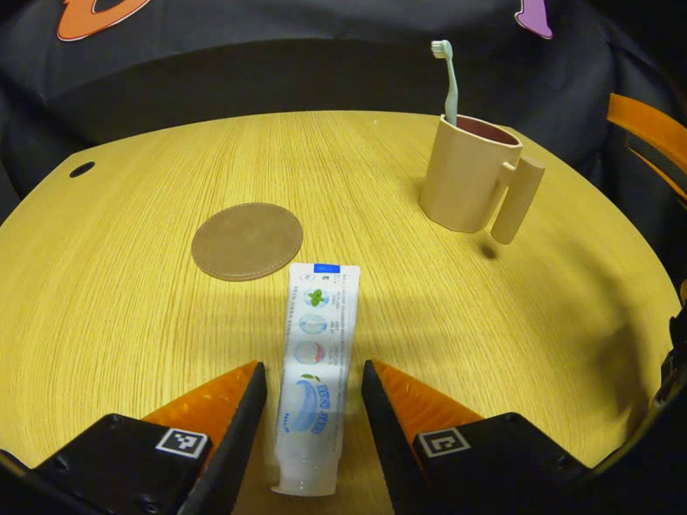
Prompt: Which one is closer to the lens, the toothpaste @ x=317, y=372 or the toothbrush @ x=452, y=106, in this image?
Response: toothpaste

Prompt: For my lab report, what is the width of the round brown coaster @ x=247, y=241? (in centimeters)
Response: 9.6

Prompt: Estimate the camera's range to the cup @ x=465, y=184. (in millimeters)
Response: 192

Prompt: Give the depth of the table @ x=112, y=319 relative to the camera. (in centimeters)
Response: 16.5

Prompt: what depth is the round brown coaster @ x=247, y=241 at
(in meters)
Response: 0.224

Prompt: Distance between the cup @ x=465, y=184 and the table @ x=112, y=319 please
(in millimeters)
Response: 299

